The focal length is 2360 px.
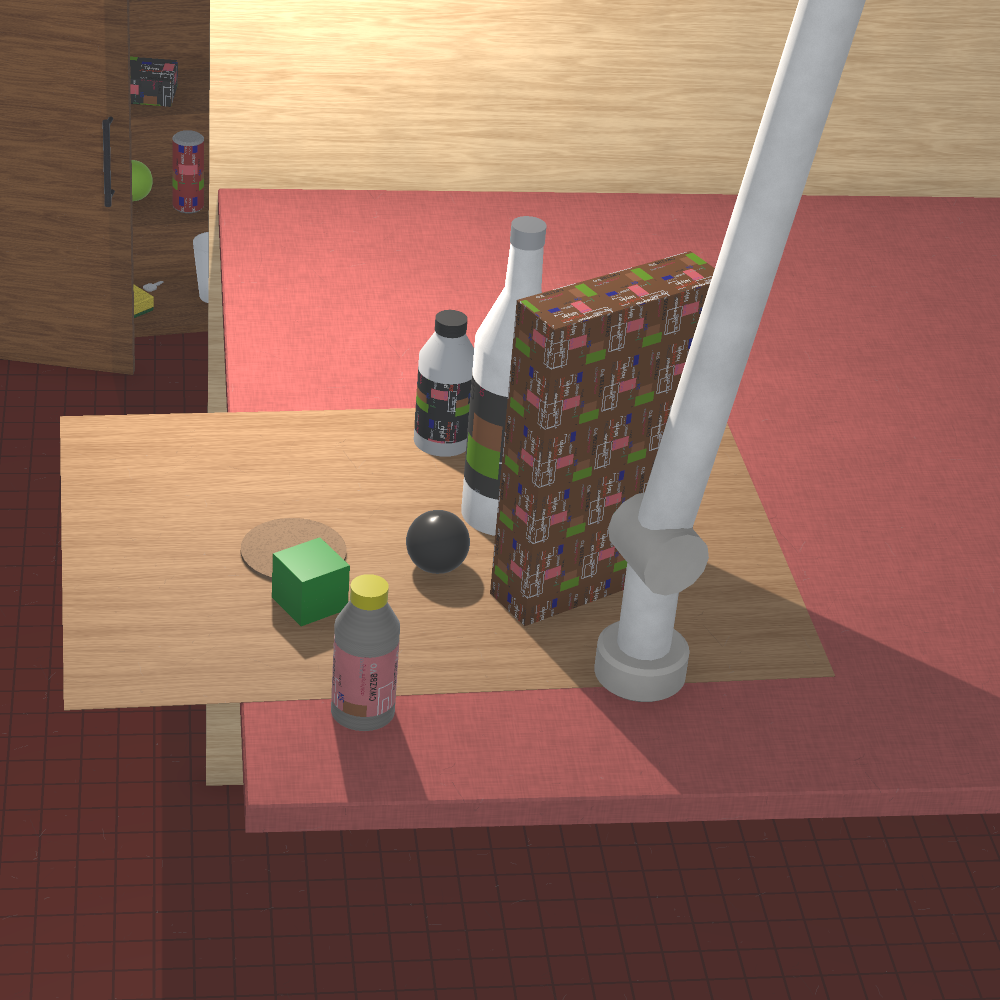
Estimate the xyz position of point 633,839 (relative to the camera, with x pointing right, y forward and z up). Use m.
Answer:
(0.178, 3.150, -0.453)

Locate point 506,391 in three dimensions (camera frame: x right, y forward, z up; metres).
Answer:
(0.006, 2.063, 0.095)

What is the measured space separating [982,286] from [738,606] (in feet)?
2.271

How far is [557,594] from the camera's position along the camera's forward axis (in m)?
2.047

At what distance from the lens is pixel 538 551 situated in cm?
200.3

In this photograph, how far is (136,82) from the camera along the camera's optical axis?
387.6cm

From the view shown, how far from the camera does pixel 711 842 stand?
3157 millimetres

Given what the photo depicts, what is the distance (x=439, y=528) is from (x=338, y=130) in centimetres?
73.4

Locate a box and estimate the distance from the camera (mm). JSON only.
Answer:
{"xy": [586, 426], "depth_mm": 1955}

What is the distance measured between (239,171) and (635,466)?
0.828 m

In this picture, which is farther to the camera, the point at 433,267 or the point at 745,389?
the point at 433,267

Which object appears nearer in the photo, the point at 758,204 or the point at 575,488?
the point at 758,204

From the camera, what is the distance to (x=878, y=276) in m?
2.609

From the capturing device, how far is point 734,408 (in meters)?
2.362

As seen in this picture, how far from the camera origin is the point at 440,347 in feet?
7.206

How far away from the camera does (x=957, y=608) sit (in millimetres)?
2115

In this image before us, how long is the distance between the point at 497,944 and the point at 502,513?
1.098 m
